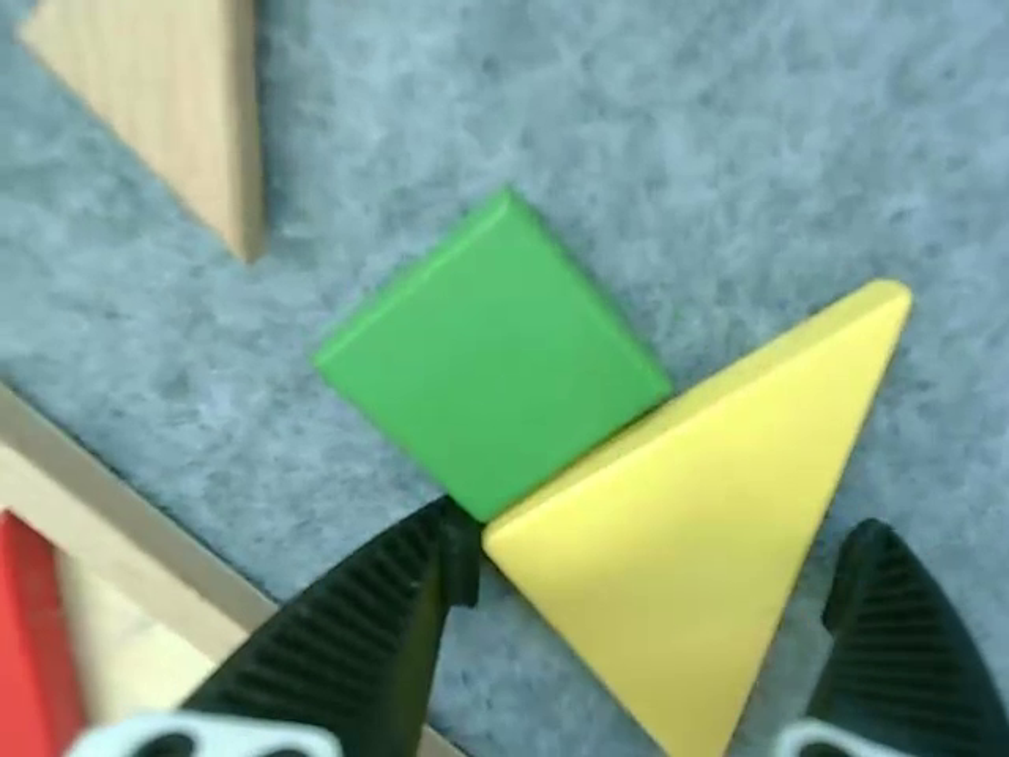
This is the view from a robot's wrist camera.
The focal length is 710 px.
From where the picture was taken, the plain wood triangle at [158, 95] is about 8.0 centimeters away.
The real width of the green square is roughly 3.4 centimeters.
The yellow triangle at [692, 505] lies at roughly 10.0 centimeters from the camera.
